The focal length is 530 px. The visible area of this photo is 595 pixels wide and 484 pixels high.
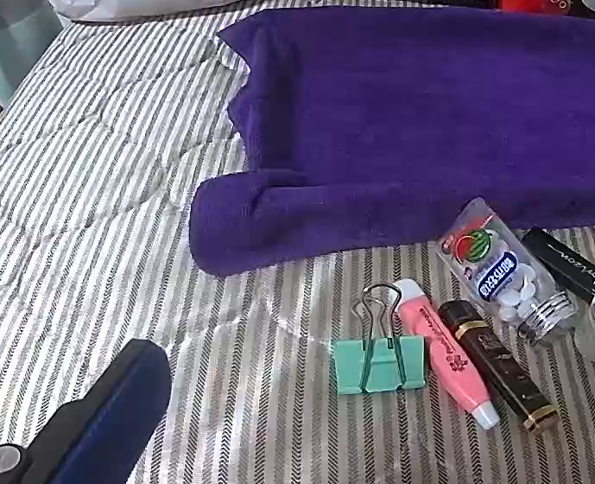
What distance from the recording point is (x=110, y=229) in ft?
1.024

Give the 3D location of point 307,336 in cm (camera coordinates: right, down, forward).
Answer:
(0.4, 4.7, 26.4)

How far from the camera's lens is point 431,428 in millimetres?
229

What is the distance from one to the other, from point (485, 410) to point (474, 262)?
78 millimetres

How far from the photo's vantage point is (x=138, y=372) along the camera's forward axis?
10.3 centimetres

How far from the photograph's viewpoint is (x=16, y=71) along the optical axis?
1.612 ft

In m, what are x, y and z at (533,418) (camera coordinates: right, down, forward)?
(0.102, 0.082, 0.212)

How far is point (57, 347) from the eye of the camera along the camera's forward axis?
264 millimetres

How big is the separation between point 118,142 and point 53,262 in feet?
0.349

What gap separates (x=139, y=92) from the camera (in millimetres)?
395

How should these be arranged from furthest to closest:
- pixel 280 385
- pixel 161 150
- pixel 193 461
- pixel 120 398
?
pixel 161 150 > pixel 280 385 > pixel 193 461 > pixel 120 398

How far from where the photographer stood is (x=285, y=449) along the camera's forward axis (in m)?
0.226

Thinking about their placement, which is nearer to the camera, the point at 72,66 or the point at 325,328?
the point at 325,328

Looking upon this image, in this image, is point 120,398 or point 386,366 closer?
point 120,398

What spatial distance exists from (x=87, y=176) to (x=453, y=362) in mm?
260

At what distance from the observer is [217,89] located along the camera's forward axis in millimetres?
395

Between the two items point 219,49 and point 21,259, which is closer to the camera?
point 21,259

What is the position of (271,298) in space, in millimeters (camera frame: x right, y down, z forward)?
(-14, 30, 278)

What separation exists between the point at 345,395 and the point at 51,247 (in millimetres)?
197

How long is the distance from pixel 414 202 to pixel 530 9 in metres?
0.316

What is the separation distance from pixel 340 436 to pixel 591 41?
0.402 meters

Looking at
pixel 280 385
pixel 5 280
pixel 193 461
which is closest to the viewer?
pixel 193 461

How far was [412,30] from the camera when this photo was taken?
402 mm
